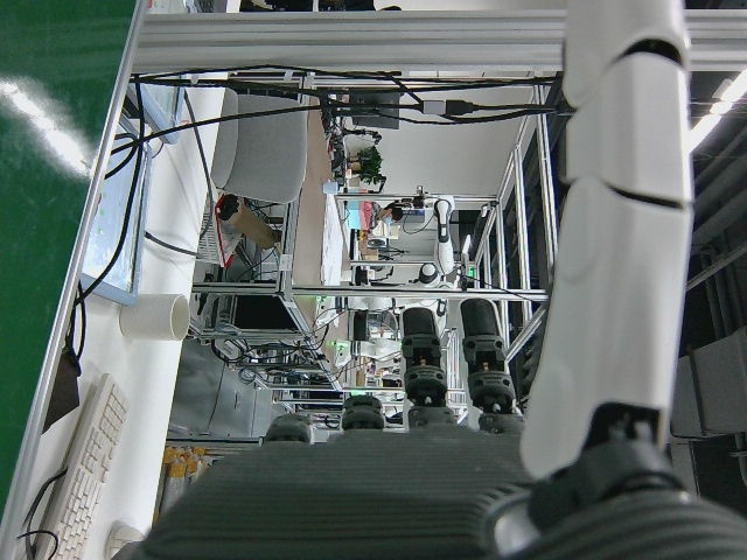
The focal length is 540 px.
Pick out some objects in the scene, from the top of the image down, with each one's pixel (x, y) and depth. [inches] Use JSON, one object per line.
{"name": "green board", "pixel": [60, 61], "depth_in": 13.3}
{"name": "gray chair", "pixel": [262, 158], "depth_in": 75.1}
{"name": "white cylindrical cup", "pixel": [153, 316], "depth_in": 37.8}
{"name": "white keyboard", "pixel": [70, 511], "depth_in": 30.6}

